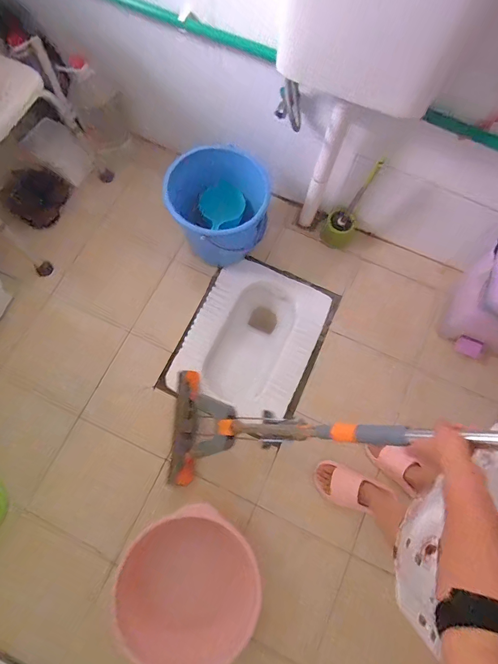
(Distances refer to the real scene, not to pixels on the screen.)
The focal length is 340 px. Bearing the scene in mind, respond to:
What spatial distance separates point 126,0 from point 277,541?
5.064ft

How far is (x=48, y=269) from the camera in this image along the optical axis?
3.914 ft

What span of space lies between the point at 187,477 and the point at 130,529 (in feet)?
0.733

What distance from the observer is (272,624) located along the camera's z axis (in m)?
0.935

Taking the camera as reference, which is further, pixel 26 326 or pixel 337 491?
pixel 26 326

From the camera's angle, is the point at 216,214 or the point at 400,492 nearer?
the point at 400,492

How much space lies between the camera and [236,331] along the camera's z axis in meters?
1.236

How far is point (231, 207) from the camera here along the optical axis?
115.4cm

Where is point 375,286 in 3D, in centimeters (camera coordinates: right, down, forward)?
(48.1, -17.0, 127.4)

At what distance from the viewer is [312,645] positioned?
35.85 inches

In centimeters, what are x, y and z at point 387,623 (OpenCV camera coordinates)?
(38.0, 80.1, 92.6)

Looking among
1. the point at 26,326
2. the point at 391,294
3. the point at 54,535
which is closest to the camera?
the point at 54,535

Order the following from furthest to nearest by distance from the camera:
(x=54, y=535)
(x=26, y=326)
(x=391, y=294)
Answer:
1. (x=391, y=294)
2. (x=26, y=326)
3. (x=54, y=535)

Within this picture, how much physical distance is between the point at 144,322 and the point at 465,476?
100.1 centimetres

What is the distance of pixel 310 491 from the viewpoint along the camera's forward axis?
1028 mm

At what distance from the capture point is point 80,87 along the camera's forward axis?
1119mm

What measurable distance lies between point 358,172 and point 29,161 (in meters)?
1.089

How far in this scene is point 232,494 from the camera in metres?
1.023

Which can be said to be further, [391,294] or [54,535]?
[391,294]

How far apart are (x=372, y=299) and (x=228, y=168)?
68.5 centimetres

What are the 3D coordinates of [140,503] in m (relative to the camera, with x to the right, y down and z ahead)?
(-0.332, 0.527, 1.032)

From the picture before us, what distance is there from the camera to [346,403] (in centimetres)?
108.7

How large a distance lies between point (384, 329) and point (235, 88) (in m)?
0.919
